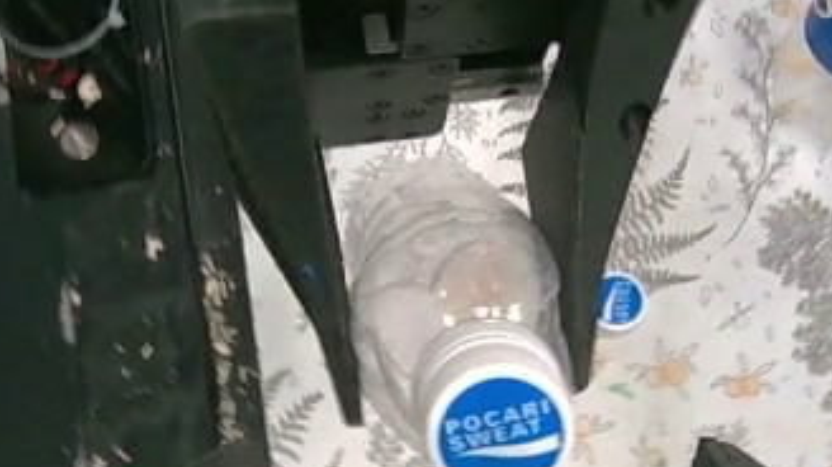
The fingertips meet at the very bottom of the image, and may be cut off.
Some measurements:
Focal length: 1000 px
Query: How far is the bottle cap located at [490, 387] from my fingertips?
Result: 4 cm
